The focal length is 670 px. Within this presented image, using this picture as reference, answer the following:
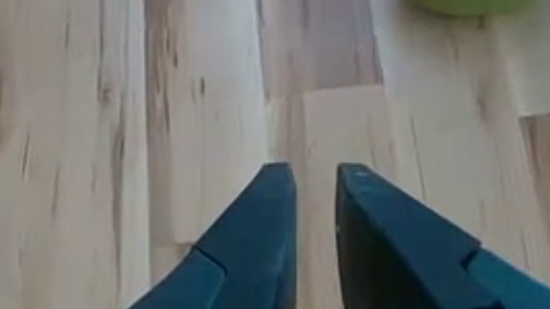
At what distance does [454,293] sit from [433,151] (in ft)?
0.566

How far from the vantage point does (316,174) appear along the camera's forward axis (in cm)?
23.5

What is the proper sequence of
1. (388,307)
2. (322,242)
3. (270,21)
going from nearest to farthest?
(388,307) < (322,242) < (270,21)

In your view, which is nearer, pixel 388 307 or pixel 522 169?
pixel 388 307

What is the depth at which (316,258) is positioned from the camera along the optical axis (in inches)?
8.94

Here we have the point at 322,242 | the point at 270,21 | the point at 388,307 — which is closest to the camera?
the point at 388,307

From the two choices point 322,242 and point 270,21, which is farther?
point 270,21

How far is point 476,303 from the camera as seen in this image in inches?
2.54

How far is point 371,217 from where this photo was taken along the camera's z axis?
0.275 ft

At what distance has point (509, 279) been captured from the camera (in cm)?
6.9

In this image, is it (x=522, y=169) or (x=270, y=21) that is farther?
(x=270, y=21)

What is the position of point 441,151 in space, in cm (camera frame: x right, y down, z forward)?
(5.8, -0.2, 23.4)

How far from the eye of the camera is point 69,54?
255mm

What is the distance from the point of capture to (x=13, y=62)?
257 mm

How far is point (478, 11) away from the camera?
22.8 cm

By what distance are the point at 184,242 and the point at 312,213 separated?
45 mm

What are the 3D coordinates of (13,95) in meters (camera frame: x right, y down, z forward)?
(-0.100, -0.023, 0.253)

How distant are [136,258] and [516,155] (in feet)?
0.440

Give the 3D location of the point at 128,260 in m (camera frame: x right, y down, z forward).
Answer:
(-0.050, 0.036, 0.232)

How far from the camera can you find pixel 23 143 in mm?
247

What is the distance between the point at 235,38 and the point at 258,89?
0.023 m

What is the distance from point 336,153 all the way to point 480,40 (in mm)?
68
